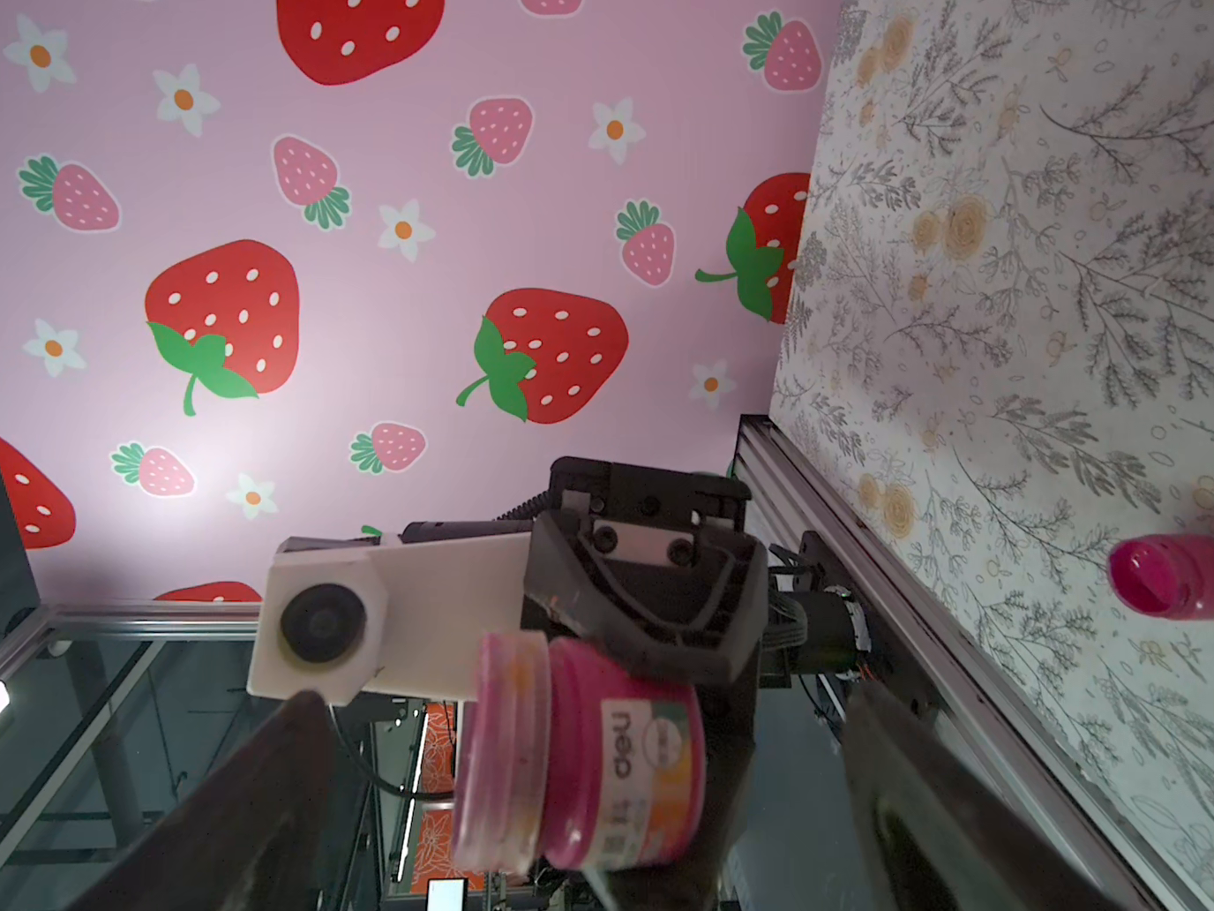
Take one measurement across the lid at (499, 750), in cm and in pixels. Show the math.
Real size: about 1.3 cm
Endpoints: (461, 746), (547, 756)
Apparent size = sqrt((547 - 461)^2 + (756 - 746)^2) = 87 px
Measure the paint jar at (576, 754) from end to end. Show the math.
Real size: about 3.8 cm
Endpoints: (462, 749), (704, 761)
Apparent size = sqrt((704 - 462)^2 + (761 - 749)^2) = 242 px
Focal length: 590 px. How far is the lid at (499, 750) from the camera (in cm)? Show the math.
Depth = focal length * real size / apparent size = 590 * 1.3 / 87 = 8.8 cm
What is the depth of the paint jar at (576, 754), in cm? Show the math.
Depth = focal length * real size / apparent size = 590 * 3.8 / 242 = 9.3 cm
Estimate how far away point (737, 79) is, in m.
0.641
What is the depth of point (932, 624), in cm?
42.6
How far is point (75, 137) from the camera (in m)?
0.607
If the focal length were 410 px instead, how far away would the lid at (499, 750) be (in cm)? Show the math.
Depth = focal length * real size / apparent size = 410 * 1.3 / 87 = 6.1 cm
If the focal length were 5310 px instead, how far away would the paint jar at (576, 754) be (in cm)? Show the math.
Depth = focal length * real size / apparent size = 5310 * 3.8 / 242 = 83.4 cm
